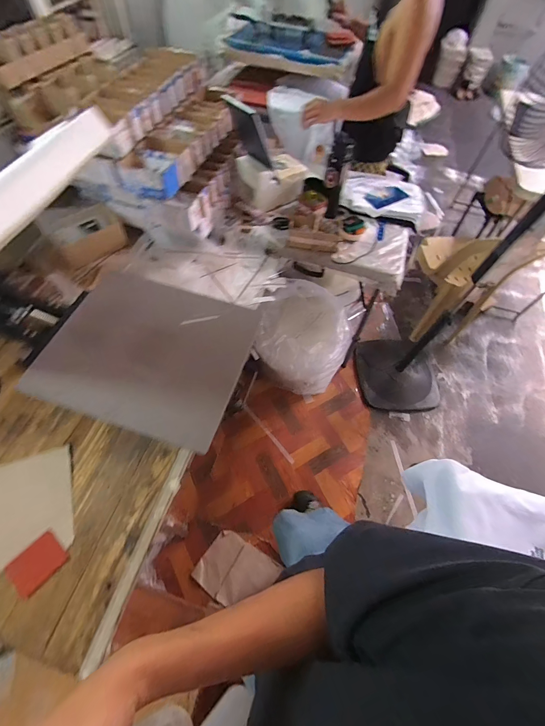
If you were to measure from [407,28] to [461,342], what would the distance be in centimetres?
147.9

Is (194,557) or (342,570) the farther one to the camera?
(194,557)

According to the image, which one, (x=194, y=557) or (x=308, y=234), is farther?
(x=194, y=557)

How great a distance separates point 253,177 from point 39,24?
70.7cm

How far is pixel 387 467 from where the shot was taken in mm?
1426

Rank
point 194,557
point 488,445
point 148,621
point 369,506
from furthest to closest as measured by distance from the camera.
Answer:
point 488,445 > point 369,506 > point 194,557 > point 148,621

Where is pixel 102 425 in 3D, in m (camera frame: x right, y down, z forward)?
(-0.428, 0.157, 0.753)

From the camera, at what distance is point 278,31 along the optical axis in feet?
4.64

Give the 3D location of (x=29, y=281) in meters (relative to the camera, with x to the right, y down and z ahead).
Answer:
(-0.759, -0.256, 0.934)

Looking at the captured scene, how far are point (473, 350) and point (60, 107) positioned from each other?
2.17 meters

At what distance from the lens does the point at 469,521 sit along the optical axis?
0.59 meters

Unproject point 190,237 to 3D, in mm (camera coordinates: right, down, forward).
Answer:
(-277, -421, 1006)

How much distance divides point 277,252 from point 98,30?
1229 mm

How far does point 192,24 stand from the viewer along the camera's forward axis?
132.0cm

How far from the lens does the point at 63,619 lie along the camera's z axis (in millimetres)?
573

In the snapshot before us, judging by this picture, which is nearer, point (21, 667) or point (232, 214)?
point (21, 667)

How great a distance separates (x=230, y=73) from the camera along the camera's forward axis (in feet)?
4.99

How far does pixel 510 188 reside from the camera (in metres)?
1.59

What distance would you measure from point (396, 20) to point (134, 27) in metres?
1.05

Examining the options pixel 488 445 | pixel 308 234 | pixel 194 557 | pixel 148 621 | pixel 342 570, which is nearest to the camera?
pixel 342 570

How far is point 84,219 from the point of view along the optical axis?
1.04 meters

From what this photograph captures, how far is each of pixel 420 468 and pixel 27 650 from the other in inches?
34.45

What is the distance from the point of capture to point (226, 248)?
104.1 cm
